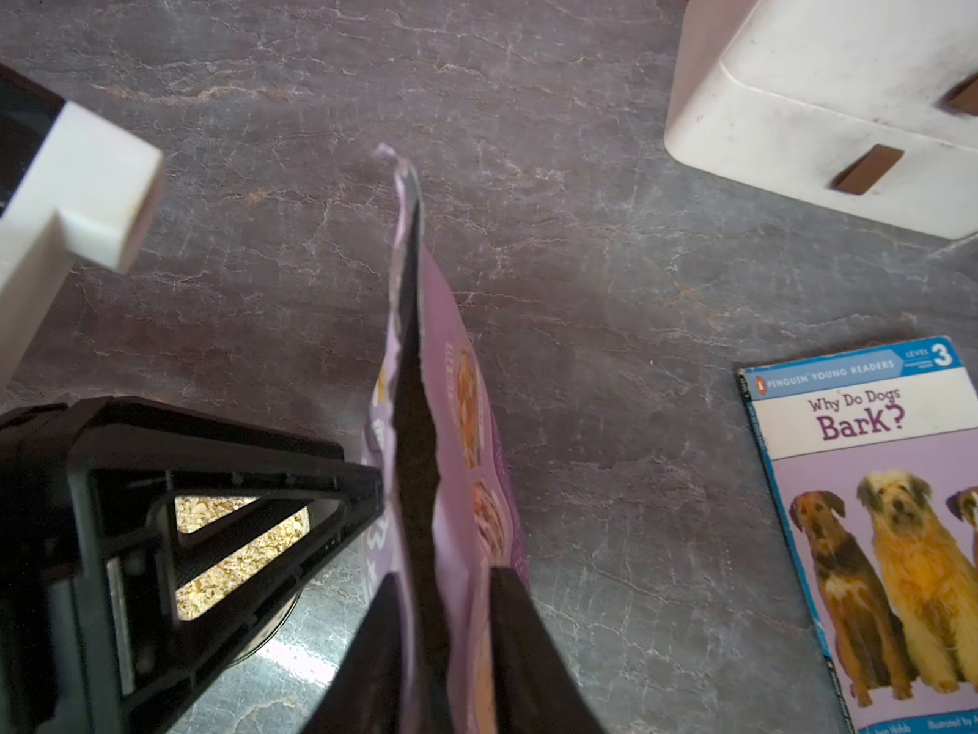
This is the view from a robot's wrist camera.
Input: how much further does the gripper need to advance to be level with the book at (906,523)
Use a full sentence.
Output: Projected onto the approach axis, the distance from the fingertips to the book at (906,523) comes to 14.6 centimetres.
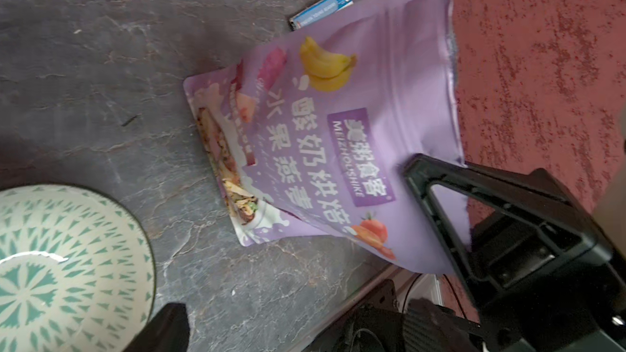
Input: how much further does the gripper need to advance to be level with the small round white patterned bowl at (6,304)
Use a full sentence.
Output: Projected onto the approach axis, the distance from the fingertips to the small round white patterned bowl at (6,304) comes to 6.2 centimetres.
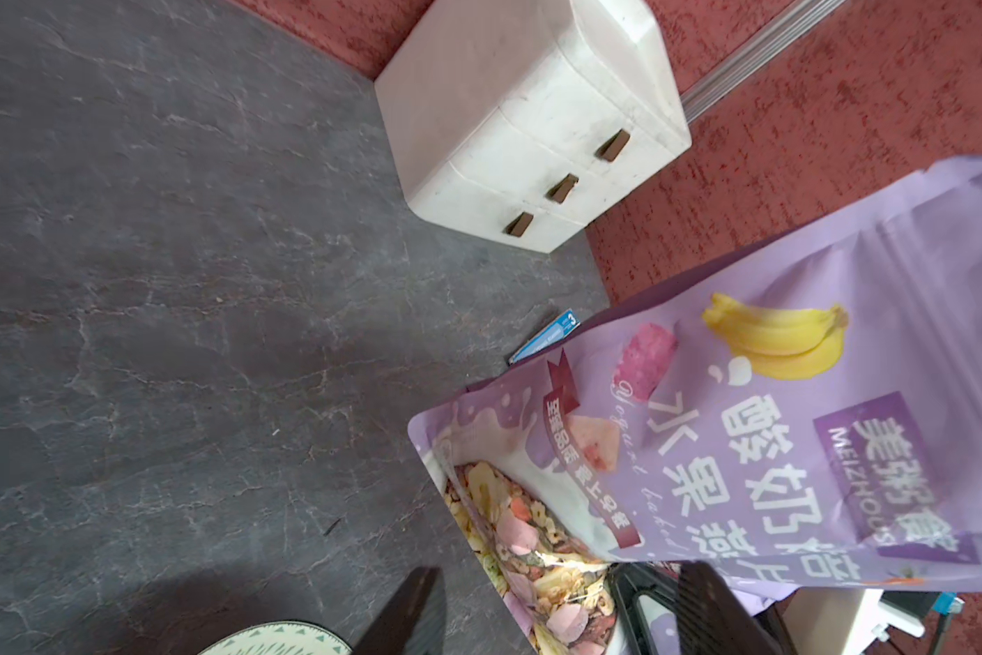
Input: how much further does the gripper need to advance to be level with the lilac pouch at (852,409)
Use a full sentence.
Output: Projected onto the approach axis, the distance from the fingertips to the lilac pouch at (852,409) comes to 4.9 centimetres.
